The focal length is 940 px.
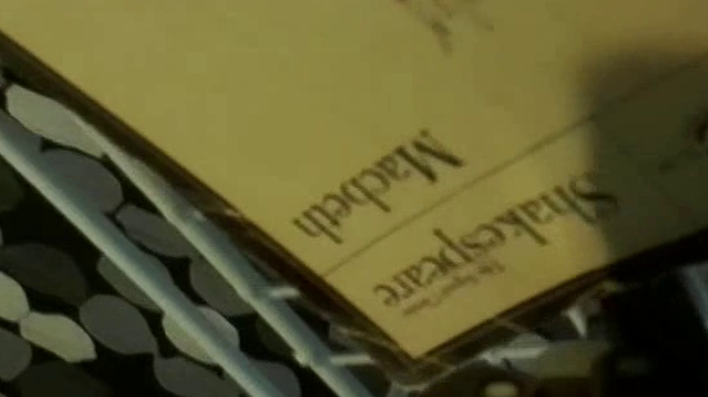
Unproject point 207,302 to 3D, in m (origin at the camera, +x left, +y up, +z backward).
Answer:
(0.136, -0.099, -0.908)

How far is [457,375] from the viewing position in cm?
12.2

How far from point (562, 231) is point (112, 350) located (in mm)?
952

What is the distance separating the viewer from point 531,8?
11.4 centimetres

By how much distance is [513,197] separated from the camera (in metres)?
0.141

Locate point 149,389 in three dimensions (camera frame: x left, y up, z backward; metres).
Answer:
(0.224, -0.214, -1.070)

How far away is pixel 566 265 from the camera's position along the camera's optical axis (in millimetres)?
147

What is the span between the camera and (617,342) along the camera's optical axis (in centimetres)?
13.6

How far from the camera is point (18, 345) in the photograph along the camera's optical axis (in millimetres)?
1097

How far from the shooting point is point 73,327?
1.027 meters

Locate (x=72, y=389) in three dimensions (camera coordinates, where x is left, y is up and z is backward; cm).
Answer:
(32.3, -22.4, -112.9)

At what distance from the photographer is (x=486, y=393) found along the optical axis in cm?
11.7

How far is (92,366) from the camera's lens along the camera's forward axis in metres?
1.073

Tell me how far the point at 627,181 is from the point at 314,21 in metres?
0.049
